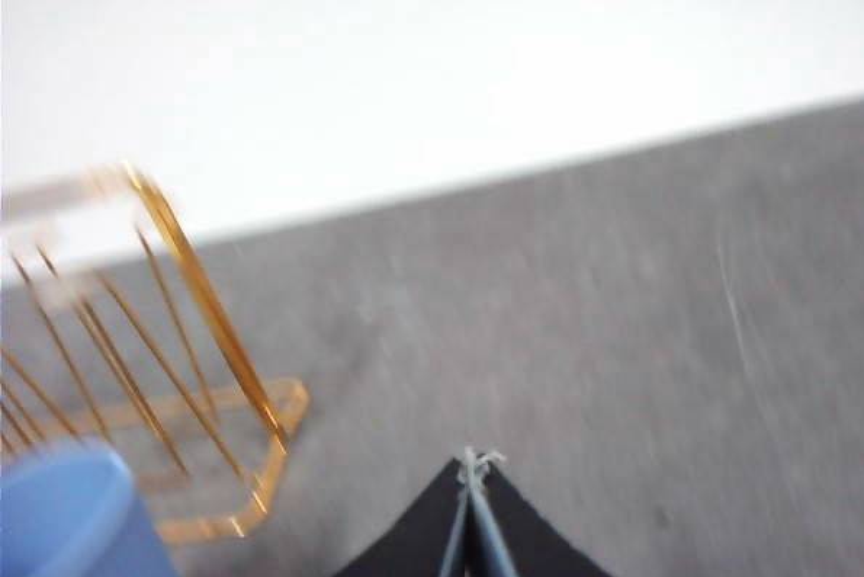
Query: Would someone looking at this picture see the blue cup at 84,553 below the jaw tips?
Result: Yes.
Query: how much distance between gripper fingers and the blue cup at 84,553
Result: 15.3 cm.
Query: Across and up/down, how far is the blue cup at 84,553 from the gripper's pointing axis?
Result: Left 12.5 cm, then down 6.6 cm.
